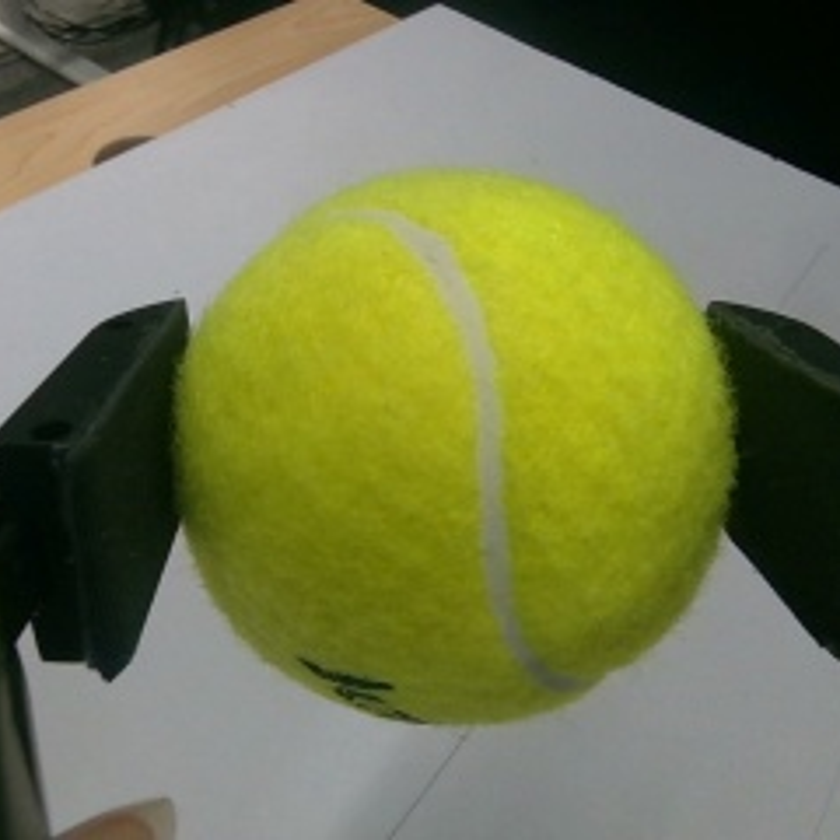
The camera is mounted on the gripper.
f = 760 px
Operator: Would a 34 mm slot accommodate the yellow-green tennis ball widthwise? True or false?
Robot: false
